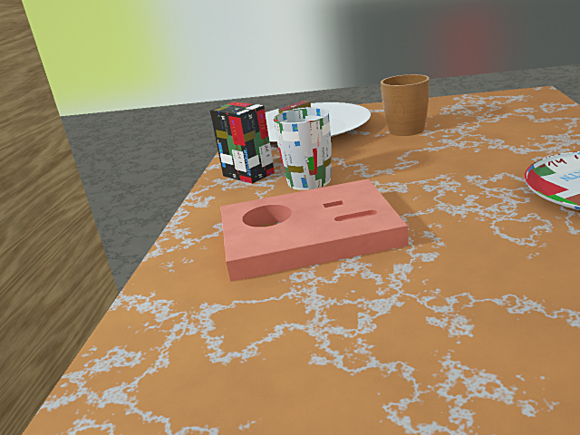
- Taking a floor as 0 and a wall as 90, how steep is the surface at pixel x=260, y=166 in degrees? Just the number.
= 90
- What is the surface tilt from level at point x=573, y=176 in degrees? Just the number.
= 0
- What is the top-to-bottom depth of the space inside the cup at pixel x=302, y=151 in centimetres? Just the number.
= 7.6
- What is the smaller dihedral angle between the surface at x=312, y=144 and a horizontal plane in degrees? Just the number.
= 87
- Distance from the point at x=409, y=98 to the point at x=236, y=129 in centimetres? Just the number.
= 24.3
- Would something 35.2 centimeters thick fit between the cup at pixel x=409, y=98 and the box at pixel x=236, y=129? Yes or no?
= no
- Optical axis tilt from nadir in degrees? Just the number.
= 64
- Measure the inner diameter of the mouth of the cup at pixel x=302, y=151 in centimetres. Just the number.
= 5.7
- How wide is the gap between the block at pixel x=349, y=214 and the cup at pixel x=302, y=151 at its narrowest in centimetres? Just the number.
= 4.4
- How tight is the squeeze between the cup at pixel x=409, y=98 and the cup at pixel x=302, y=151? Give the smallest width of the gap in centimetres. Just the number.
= 14.3
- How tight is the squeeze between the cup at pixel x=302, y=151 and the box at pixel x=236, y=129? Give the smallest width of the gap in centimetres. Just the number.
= 2.8
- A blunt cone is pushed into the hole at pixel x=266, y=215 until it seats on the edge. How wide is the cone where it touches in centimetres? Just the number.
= 4.9
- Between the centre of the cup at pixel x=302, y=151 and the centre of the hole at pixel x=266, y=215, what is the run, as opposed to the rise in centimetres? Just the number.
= 13.2
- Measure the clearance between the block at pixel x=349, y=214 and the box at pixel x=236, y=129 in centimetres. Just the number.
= 9.7
